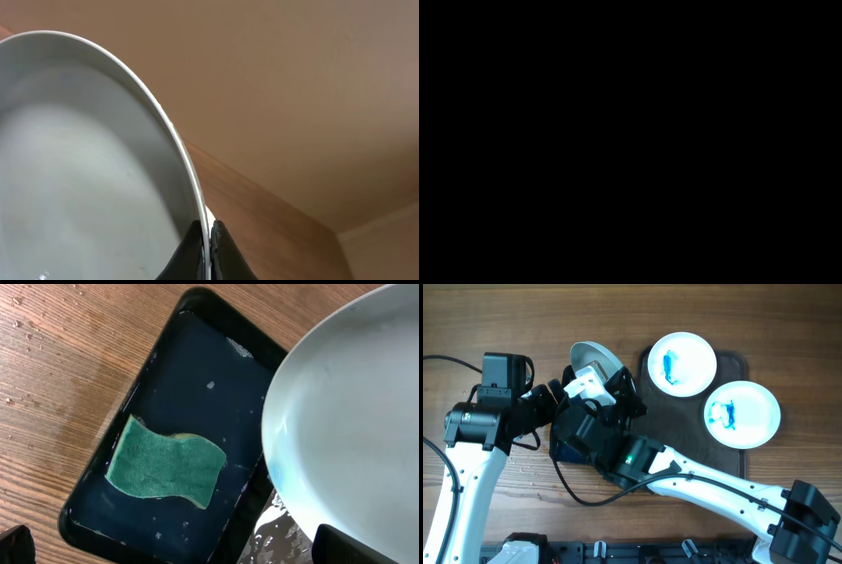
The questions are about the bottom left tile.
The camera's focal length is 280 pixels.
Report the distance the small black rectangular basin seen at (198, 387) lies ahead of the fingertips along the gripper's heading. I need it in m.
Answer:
About 0.234 m
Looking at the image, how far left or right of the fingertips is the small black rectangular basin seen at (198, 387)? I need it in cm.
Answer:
Right: 2.7 cm
